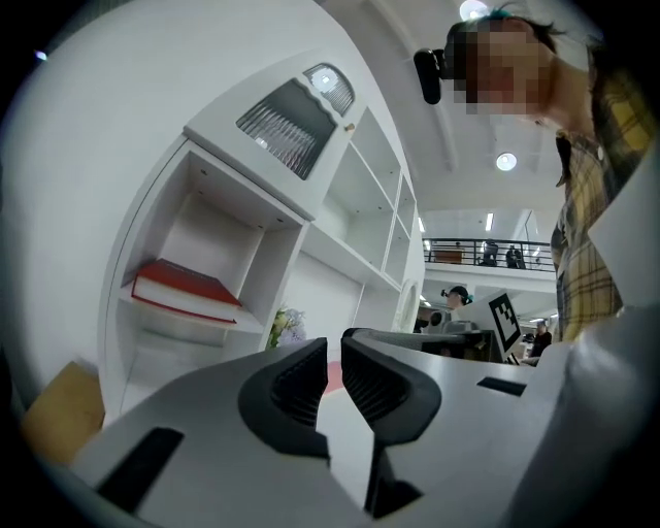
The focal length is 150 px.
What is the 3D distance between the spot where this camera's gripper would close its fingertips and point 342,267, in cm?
55.2

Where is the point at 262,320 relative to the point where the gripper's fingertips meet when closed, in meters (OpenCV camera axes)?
(-0.150, 0.064, 0.182)

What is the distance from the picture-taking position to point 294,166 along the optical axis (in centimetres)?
28.4

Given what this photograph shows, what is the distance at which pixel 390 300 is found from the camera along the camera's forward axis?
816 millimetres

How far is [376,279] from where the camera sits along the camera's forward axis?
27.03 inches

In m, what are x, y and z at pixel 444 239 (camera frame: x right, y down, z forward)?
(2.655, -0.543, 3.173)

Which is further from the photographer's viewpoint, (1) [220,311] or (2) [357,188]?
(2) [357,188]

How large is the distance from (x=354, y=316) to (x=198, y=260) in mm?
797

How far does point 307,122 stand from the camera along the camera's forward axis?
292 millimetres

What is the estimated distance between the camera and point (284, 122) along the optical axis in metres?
0.251

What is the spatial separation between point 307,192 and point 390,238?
1.472 ft

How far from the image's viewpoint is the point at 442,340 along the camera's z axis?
0.353 feet

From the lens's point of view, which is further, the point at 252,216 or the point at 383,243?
the point at 383,243

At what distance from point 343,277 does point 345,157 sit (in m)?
0.544

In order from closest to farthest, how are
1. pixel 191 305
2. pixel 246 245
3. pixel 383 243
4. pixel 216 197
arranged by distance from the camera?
pixel 191 305 → pixel 216 197 → pixel 246 245 → pixel 383 243

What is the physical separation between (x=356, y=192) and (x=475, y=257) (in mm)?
3796

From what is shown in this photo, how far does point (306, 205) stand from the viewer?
0.306 meters

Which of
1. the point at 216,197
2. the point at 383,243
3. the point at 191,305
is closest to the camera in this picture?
the point at 191,305

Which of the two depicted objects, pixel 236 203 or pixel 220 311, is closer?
pixel 220 311

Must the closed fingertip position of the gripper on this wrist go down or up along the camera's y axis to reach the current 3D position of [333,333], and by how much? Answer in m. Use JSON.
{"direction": "down", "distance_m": 0.316}

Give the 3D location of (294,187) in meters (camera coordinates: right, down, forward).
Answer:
(-0.073, -0.148, 0.282)

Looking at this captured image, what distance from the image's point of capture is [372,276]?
0.650m

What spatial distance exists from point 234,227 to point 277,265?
0.719ft

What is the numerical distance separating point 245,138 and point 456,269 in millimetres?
3845

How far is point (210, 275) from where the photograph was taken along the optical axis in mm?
377

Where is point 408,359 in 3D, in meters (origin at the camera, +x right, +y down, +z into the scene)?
(0.040, 0.051, 0.069)

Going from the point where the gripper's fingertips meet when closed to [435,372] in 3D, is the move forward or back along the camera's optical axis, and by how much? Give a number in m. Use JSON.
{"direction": "back", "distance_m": 0.055}
